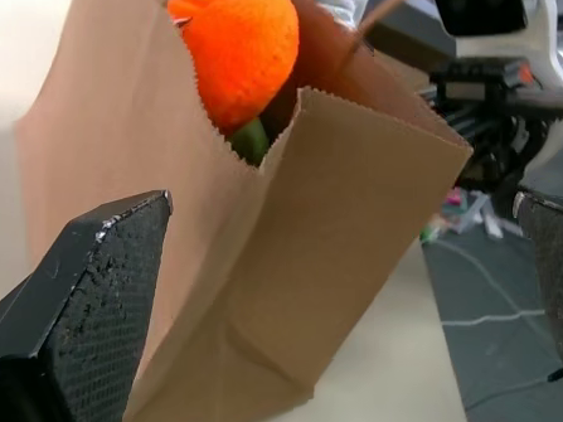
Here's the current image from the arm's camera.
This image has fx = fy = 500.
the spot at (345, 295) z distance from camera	19.0 centimetres
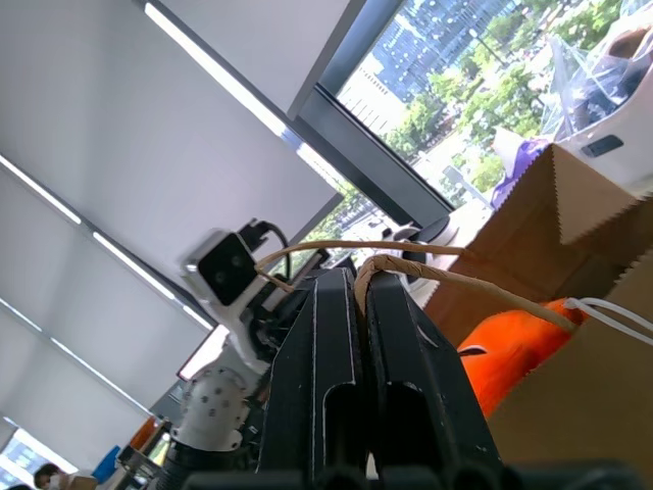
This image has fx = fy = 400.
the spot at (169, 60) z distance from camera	110.8 centimetres
